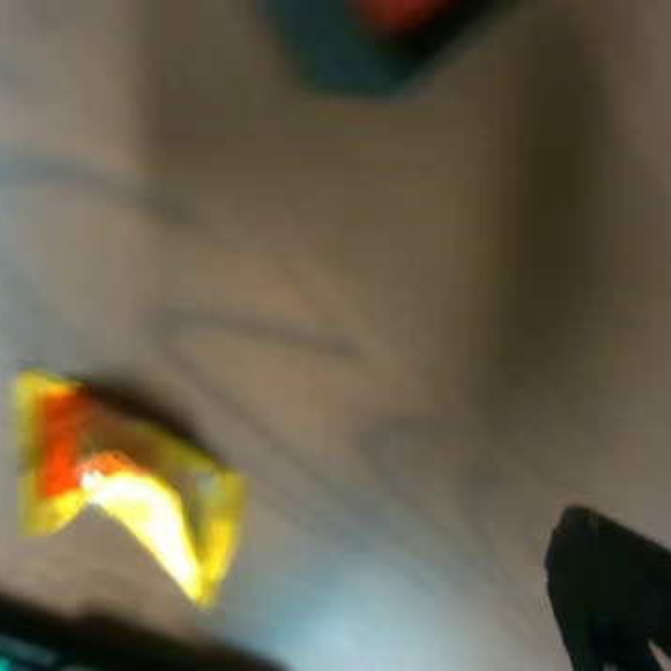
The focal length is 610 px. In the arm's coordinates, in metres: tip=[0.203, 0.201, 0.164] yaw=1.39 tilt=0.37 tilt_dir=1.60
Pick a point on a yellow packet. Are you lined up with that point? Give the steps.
Yellow packet: pixel (103, 459)
Where the gripper would land: (101, 276)
Error right in the image ≈ -0.009 m
Error up in the image ≈ -0.065 m
Image right, in the arm's axes = (cos(yaw), sin(yaw)) = (cos(1.39), sin(1.39)) = (0.180, 0.984)
Image up, in the arm's axes = (-sin(yaw), cos(yaw)) = (-0.984, 0.180)
Move = error right × image right + error up × image up = -0.009 × (0.180, 0.984) + (-0.065) × (-0.984, 0.180) = (0.062, -0.021) m
New position = tip + move = (0.203, 0.201) + (0.062, -0.021) = (0.265, 0.180) m
Distance to move = √(0.062² + (-0.021)²) = 0.065 m
Lined up (within 0.02 m)? 0.065 ≥ 0.02, so no
